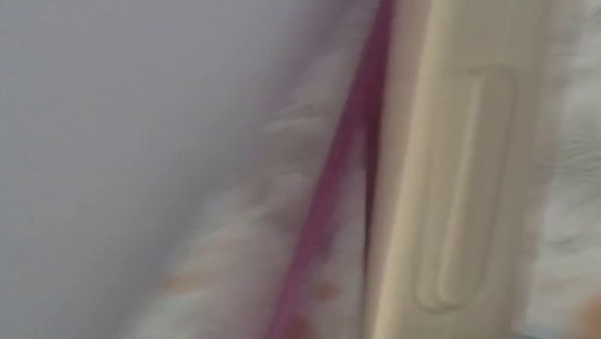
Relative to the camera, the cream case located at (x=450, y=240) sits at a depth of 0.052 meters.
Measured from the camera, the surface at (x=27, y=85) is 0.707 meters away.
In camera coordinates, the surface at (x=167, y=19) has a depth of 0.753 meters.
